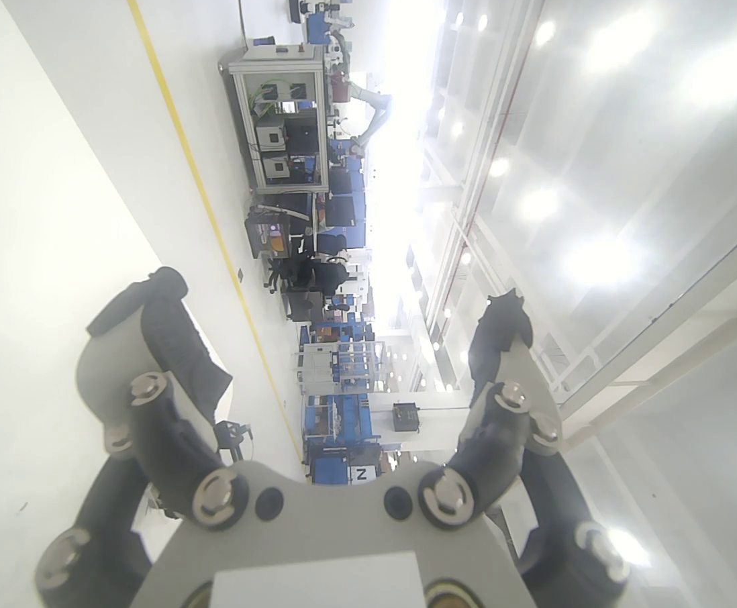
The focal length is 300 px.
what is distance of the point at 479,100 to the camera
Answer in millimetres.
around 5356 millimetres
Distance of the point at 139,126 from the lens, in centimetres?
around 143.8 centimetres
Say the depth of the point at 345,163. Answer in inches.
around 135.2 inches
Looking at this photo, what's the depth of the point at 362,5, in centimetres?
around 437.1 centimetres
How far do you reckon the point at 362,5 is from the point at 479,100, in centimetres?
around 245.9 centimetres
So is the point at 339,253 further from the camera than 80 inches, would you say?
yes
